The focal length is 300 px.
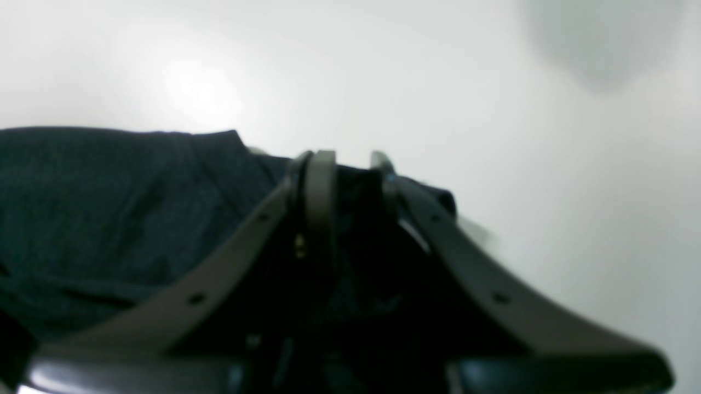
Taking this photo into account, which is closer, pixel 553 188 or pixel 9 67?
pixel 553 188

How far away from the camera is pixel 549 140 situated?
14.2 cm

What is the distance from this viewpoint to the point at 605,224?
13.5cm

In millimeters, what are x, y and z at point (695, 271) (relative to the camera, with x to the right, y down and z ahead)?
(152, 32, 129)

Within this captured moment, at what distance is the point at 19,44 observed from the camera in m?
0.184

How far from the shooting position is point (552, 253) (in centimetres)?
13.6

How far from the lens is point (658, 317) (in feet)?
0.424

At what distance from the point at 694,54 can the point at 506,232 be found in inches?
4.97

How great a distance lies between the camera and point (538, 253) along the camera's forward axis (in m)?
0.137

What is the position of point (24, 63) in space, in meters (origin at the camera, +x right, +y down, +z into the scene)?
(-0.202, -0.083, 0.182)

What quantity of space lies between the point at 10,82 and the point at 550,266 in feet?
1.057

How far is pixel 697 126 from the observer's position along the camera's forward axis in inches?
5.33

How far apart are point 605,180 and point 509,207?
45 millimetres

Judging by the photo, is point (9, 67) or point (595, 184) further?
point (9, 67)

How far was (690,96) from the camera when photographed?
0.454ft

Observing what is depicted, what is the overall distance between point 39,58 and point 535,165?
0.954 feet

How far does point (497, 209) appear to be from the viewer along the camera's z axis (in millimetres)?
142

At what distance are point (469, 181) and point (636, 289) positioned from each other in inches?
3.36

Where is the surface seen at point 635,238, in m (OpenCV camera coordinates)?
(0.127, 0.019, 0.133)

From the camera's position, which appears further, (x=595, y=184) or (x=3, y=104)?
(x=3, y=104)
